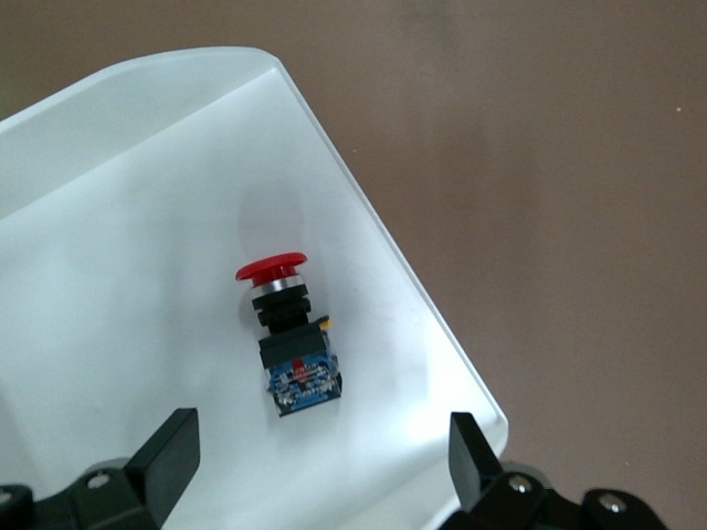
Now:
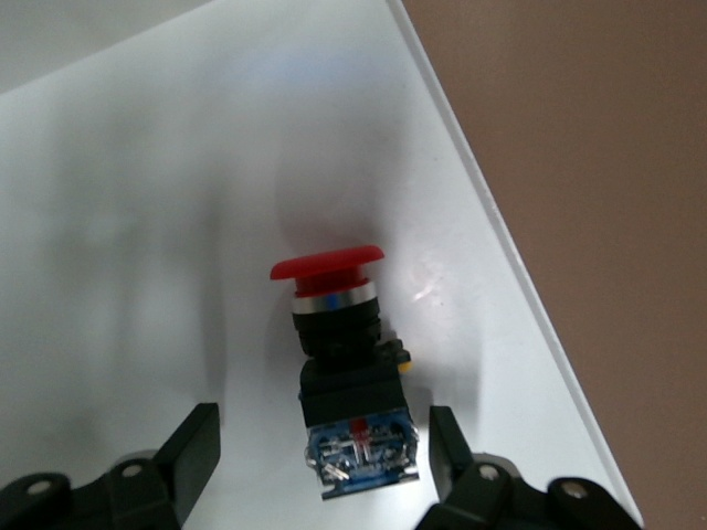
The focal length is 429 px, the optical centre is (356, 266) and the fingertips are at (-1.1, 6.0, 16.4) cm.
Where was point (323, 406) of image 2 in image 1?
[274, 354]
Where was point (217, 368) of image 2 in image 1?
[207, 346]
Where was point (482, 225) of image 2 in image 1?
[375, 236]
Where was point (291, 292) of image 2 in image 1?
[251, 287]
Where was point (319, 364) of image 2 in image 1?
[270, 329]
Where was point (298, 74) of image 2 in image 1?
[247, 153]
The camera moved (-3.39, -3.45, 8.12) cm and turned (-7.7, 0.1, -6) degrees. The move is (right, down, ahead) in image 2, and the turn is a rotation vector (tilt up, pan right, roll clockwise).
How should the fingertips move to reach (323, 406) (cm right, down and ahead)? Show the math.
Same point in image 1: (274, 354)
Lens distortion: small
Corrected for the turn = (274, 354) rotated by (7.7, -0.1, 6) degrees = (269, 286)
Shift in y = 286 − 406 = -120 px
Pixels from centre = 286 − 266 = 20 px
Depth = (focal length × move down − pixels from centre × move ahead) ÷ shift = (429 × (-3.45) − 20 × 8.12) ÷ (-120) = (-1480.05 − 162.4) ÷ (-120) = -1642.45 ÷ (-120) = 13.7 cm
Right of the camera = (x − centre x) × depth ÷ focal length = (323 − 356) × 13.7 ÷ 429 = -1.1 cm
Down from the camera = (y − centre y) × depth ÷ focal length = (406 − 266) × 13.7 ÷ 429 = 4.5 cm
Offset = (right, down, depth) − fingertips = (-1.1, 4.5, 13.7) − (-1.1, 6.0, 16.4) = (0.0, -1.5, -2.7) cm
Is that point where the fingertips would close? maybe
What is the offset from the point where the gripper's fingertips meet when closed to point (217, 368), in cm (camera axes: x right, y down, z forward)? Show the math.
Same point in image 1: (207, 346)
Lens distortion: small
Corrected for the turn = (207, 346) rotated by (7.7, -0.1, 6) degrees = (204, 272)
Shift in y = 272 − 368 = -96 px
Pixels from centre = 272 − 266 = 6 px
Depth = (focal length × move down − pixels from centre × move ahead) ÷ shift = (429 × (-3.45) − 6 × 8.12) ÷ (-96) = (-1480.05 − 48.72) ÷ (-96) = -1528.77 ÷ (-96) = 15.9 cm
Right of the camera = (x − centre x) × depth ÷ focal length = (217 − 356) × 15.9 ÷ 429 = -5.2 cm
Down from the camera = (y − centre y) × depth ÷ focal length = (368 − 266) × 15.9 ÷ 429 = 3.8 cm
Offset = (right, down, depth) − fingertips = (-5.2, 3.8, 15.9) − (-1.1, 6.0, 16.4) = (-4.1, -2.2, -0.5) cm
Is that point where the fingertips would close? no
